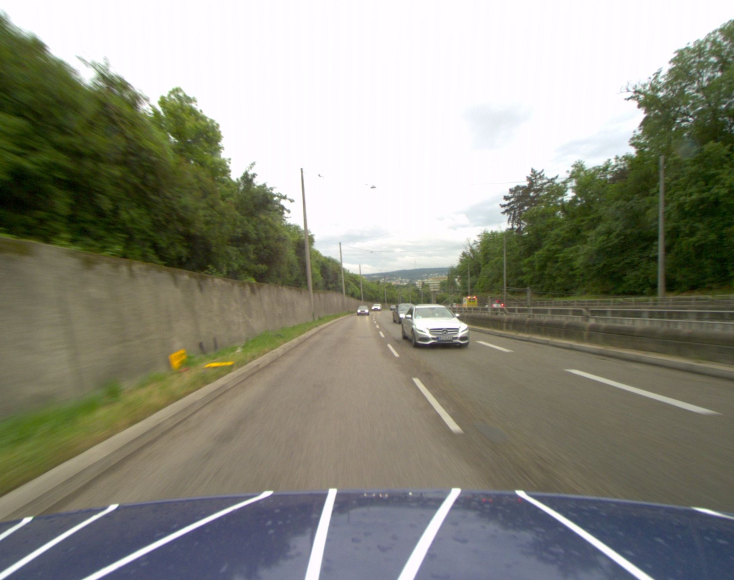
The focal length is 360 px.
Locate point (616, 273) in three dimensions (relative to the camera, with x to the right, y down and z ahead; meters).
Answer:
(24.02, -1.49, 38.36)

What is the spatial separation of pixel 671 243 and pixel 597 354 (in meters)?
29.7

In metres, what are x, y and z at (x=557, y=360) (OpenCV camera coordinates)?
(5.20, 1.97, 10.63)

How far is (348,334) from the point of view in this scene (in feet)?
63.1

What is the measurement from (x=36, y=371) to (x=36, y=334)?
18.2 inches

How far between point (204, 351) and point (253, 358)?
4.11 feet

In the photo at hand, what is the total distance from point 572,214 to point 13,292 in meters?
65.1

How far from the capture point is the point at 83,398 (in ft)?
15.7

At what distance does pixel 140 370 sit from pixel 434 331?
374 inches

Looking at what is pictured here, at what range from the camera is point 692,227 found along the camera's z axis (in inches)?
1141

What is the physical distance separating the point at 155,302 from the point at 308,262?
21.7m

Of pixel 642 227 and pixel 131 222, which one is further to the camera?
pixel 642 227

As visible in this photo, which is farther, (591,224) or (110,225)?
(591,224)

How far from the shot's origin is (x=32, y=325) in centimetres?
418

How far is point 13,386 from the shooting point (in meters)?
3.77

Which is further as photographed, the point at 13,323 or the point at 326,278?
the point at 326,278

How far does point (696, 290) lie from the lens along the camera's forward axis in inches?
1214

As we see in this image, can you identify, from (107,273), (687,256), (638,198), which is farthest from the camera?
(638,198)

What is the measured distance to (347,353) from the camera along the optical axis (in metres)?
12.1

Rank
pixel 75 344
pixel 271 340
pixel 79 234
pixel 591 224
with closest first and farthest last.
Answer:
1. pixel 75 344
2. pixel 79 234
3. pixel 271 340
4. pixel 591 224

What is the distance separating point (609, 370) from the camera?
9.04 metres

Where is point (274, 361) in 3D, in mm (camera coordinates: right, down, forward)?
(-2649, 1998, 9882)

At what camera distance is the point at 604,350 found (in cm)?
1082
